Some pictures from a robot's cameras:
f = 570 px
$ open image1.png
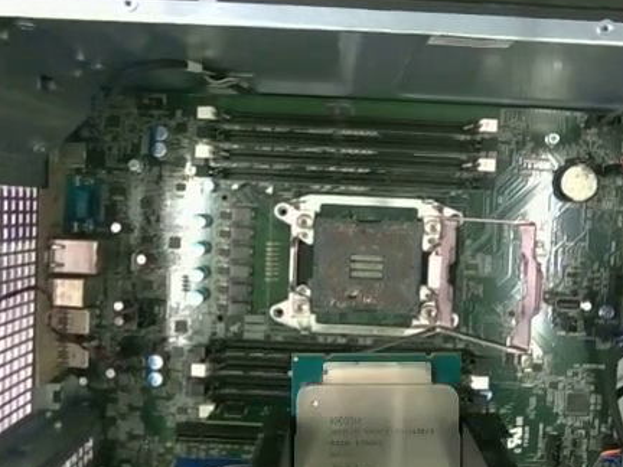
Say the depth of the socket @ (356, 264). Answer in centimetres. 31.4 cm
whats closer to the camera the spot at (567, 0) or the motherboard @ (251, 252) the spot at (567, 0)
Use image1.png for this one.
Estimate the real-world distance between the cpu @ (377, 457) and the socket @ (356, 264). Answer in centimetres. 16.9 cm
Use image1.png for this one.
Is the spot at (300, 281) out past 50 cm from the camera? no
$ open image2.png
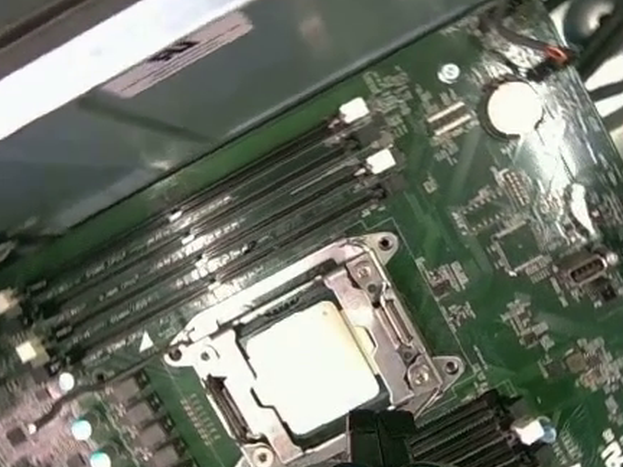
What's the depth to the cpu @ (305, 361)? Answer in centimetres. 22.3 cm
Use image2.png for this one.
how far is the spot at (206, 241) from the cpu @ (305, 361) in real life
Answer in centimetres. 6.0 cm
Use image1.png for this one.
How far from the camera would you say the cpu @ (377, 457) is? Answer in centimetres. 15.0 cm
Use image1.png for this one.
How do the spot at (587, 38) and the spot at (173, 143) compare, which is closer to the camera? the spot at (587, 38)
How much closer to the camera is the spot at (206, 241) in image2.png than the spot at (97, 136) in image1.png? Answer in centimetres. 9.3 cm
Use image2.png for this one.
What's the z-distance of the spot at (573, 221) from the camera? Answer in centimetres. 21.9 cm
